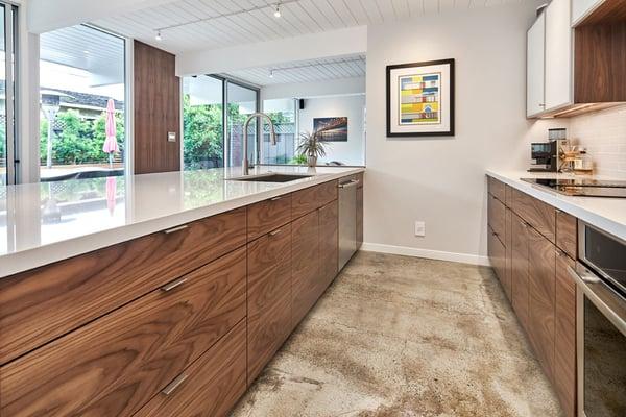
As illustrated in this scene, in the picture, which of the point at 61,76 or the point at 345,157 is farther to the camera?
the point at 345,157

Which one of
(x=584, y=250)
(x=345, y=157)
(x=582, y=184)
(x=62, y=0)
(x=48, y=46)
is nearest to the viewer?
(x=584, y=250)

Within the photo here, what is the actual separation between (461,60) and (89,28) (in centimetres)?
375

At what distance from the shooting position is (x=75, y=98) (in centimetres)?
388

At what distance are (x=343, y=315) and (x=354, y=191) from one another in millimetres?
1349

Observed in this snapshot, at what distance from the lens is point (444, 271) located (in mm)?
3164

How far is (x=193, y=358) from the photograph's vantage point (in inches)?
42.5

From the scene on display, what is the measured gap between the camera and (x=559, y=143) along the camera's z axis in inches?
108

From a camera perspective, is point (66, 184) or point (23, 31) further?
point (23, 31)

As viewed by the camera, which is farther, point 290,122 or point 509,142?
point 290,122

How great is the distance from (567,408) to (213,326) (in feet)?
4.00

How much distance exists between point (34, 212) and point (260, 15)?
3.16m

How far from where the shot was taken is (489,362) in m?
1.75

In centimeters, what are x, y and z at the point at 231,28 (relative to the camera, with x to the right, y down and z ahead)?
(-86, -189, 386)

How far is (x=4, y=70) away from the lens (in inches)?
127

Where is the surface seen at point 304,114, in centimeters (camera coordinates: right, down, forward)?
(-20, -214, 832)

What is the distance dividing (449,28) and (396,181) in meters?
1.46

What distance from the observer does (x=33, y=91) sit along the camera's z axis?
11.2 ft

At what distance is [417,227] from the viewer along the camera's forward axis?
3.61 m

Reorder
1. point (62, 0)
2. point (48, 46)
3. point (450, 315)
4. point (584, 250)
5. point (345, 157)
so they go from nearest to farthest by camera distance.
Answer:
1. point (584, 250)
2. point (450, 315)
3. point (62, 0)
4. point (48, 46)
5. point (345, 157)

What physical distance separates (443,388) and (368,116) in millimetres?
2727

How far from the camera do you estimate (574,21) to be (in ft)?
6.61

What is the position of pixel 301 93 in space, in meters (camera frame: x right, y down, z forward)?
(-0.23, -2.16, 6.89)
